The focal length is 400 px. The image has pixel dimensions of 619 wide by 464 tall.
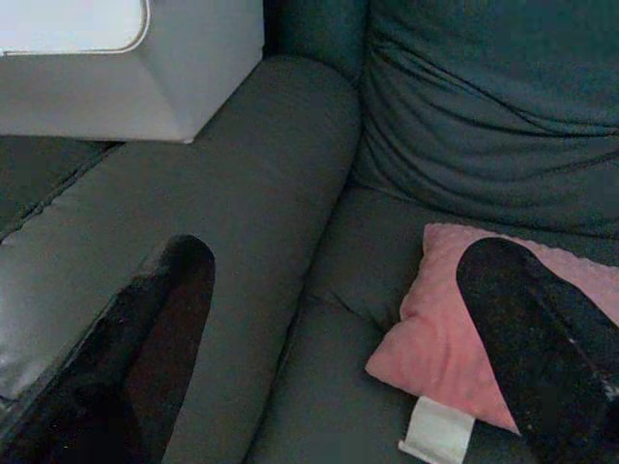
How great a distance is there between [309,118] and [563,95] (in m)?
0.350

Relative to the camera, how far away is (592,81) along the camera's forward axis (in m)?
0.515

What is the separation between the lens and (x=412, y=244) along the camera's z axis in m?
0.532

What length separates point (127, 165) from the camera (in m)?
0.378

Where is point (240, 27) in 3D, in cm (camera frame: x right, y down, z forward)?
(-9.3, -26.5, 50.2)

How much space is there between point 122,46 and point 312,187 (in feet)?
0.807

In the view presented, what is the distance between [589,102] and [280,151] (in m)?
0.431

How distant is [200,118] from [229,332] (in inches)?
9.42

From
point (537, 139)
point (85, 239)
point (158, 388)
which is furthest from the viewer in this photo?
point (537, 139)

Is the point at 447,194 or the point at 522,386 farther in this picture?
the point at 447,194

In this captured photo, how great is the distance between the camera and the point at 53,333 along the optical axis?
25.9 cm

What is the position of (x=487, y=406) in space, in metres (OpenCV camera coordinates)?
(0.144, 0.143, 0.315)

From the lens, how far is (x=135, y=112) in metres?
0.374

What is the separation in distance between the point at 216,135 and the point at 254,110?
0.257 feet

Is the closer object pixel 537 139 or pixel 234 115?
pixel 234 115

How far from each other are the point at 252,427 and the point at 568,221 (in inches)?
21.23

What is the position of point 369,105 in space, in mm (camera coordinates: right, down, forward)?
(92, -199, 615)

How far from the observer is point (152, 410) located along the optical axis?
67 millimetres

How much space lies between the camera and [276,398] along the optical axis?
352 millimetres

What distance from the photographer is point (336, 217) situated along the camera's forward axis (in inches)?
22.35

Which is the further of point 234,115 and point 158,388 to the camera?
point 234,115

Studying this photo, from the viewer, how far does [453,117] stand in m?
0.556

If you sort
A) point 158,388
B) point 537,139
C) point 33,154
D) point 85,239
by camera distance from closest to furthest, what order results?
point 158,388 < point 85,239 < point 33,154 < point 537,139
